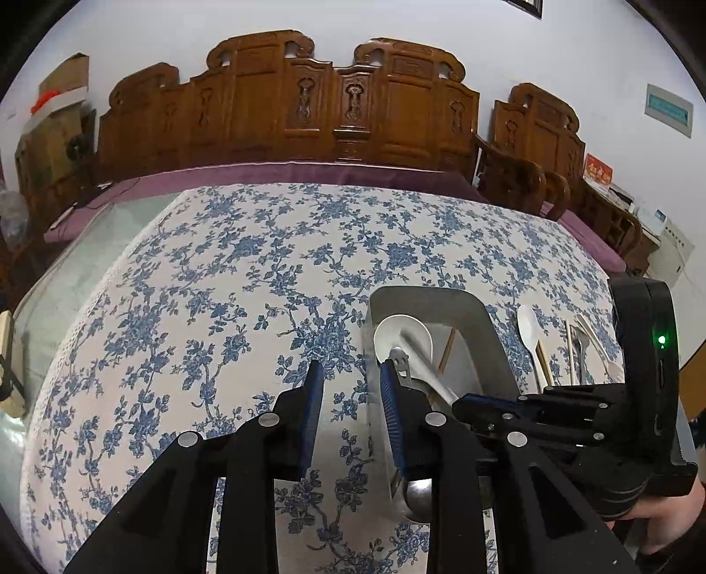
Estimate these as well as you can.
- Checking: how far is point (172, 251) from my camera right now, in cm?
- 36.4 centimeters
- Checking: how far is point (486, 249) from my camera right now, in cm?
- 44.4 centimeters
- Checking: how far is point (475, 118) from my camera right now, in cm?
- 99.8 centimeters
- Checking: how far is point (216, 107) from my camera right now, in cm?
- 91.4 centimeters
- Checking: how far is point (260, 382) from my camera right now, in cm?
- 23.3 centimeters
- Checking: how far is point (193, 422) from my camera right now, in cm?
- 19.3 centimeters
